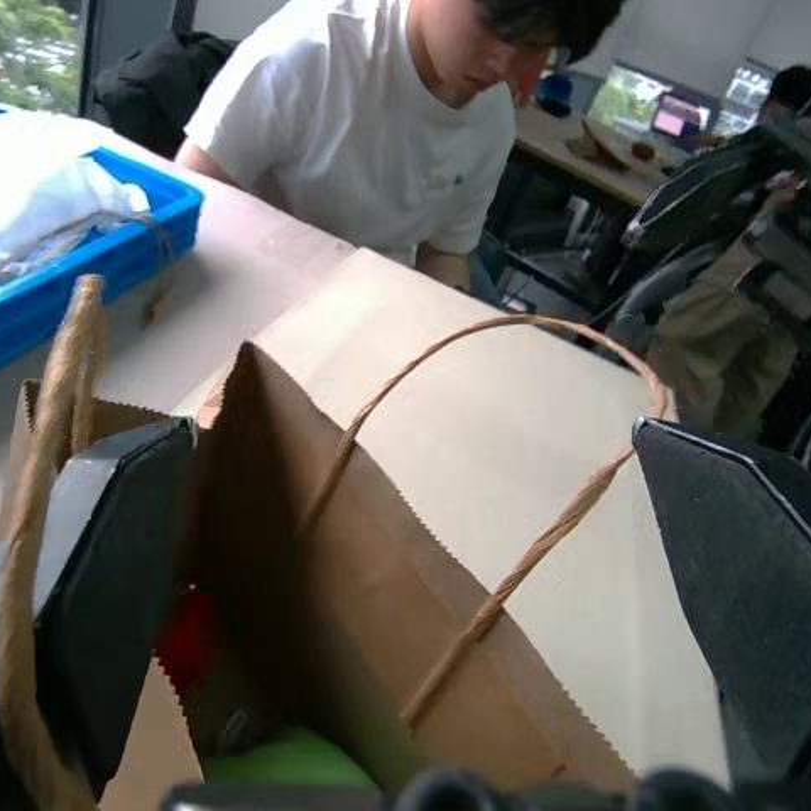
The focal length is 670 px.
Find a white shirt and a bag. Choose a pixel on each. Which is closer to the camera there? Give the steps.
White shirt: at (321, 119), depth: about 86.9 cm
Bag: at (345, 609), depth: about 23.7 cm
Compare the depths: 23.7 < 86.9
Answer: bag
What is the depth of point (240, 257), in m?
0.659
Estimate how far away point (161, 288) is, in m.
0.564
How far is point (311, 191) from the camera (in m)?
0.918
